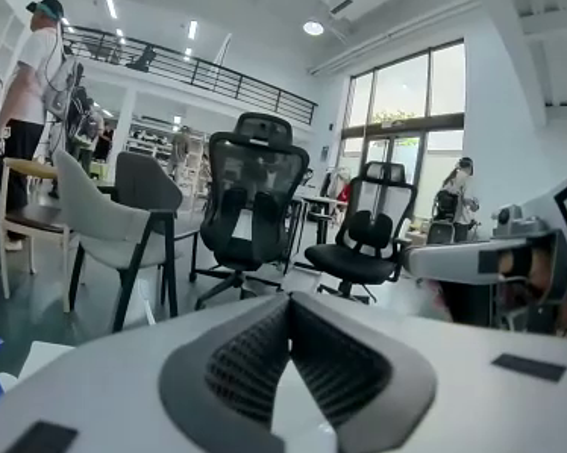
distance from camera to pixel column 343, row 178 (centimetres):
540
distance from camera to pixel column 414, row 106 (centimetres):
397
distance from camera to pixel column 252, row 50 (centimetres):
500
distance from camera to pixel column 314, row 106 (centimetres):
613
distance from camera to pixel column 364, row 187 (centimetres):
169
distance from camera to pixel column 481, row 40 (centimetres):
235
